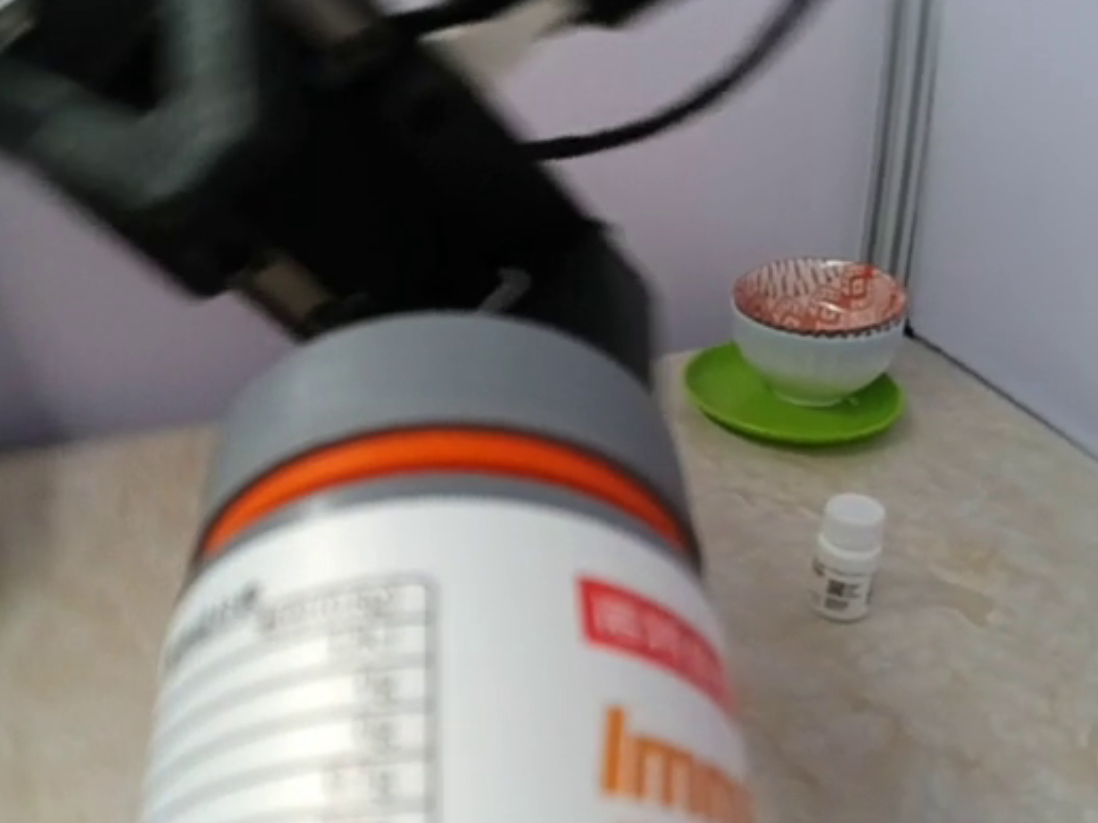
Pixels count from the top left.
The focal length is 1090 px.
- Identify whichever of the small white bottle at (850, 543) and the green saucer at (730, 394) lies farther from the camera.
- The green saucer is more distant.
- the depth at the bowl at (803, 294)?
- It's 29.6 in away.
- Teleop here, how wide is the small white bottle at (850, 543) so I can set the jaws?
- Probably around 1.3 in.
